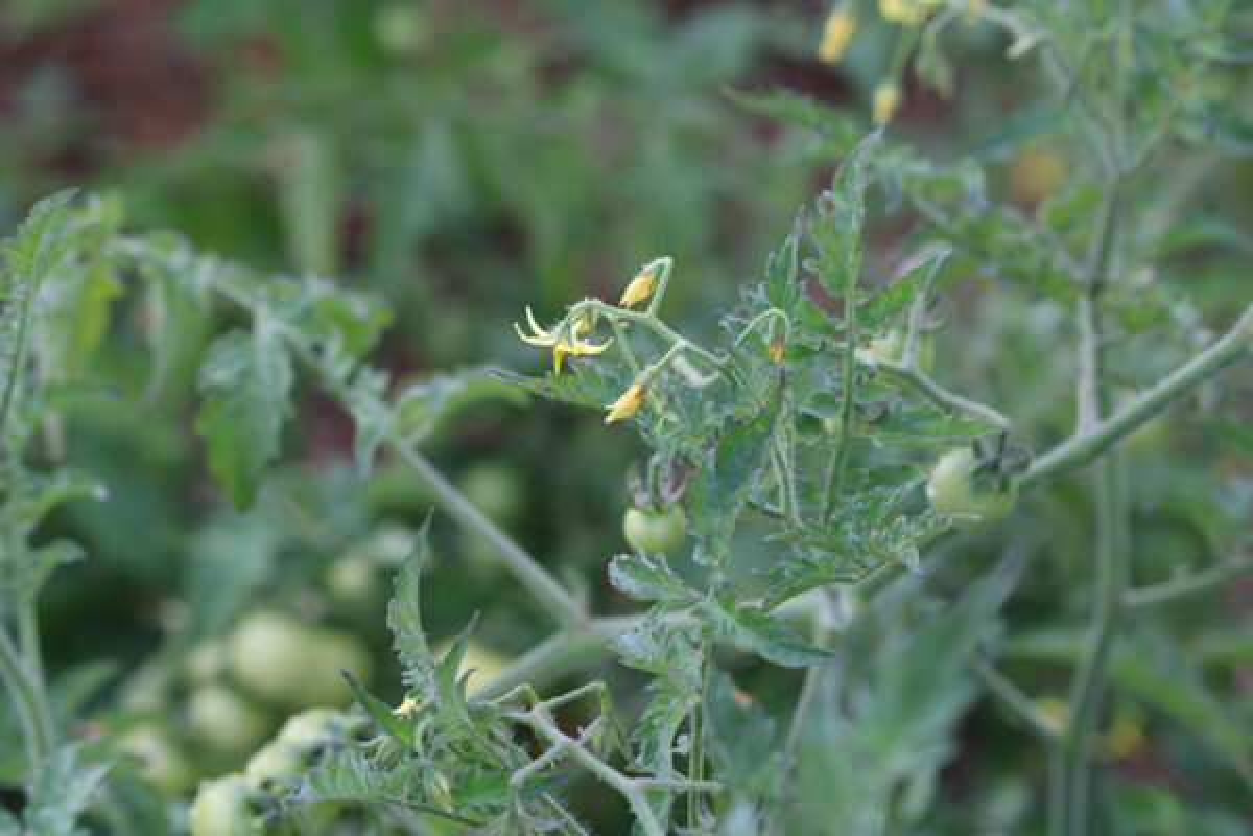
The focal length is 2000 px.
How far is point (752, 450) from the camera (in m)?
0.427
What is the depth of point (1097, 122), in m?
0.580
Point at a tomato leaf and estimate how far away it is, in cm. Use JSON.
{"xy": [245, 406], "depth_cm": 58.7}
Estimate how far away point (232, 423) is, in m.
0.585
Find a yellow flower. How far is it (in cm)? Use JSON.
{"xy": [560, 339], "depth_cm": 44.3}
